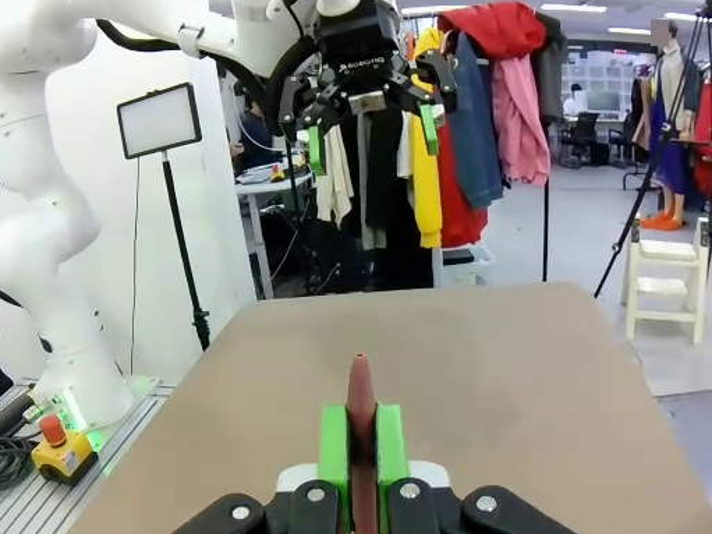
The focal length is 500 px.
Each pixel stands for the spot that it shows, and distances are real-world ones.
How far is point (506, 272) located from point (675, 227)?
6.205 feet

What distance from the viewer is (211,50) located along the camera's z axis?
0.597 m

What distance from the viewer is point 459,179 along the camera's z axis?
1.737 metres

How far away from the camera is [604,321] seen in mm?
674

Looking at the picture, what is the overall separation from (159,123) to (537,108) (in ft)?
4.592

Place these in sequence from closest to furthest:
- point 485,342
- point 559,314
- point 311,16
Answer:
point 311,16 → point 485,342 → point 559,314

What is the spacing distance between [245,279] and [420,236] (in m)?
0.813

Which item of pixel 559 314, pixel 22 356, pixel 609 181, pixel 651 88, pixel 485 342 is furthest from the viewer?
pixel 609 181

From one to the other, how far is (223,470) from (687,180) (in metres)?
4.364

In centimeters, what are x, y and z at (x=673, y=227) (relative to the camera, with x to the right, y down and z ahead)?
(278.4, -37.9, 383.3)

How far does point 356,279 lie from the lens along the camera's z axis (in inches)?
125.14

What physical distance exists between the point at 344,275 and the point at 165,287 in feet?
4.637

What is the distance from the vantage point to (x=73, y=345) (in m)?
0.744

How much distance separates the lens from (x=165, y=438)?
1.778 ft

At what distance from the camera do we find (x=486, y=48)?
65.99 inches

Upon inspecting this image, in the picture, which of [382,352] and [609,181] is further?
[609,181]

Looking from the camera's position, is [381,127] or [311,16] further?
[381,127]

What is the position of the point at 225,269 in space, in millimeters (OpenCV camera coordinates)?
(-506, 8, 1914)

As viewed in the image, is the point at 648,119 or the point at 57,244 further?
the point at 648,119

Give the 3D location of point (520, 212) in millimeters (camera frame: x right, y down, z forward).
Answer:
(1583, -536, 4700)

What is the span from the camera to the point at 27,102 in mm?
633

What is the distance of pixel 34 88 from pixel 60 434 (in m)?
0.536

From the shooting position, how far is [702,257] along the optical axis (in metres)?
2.104
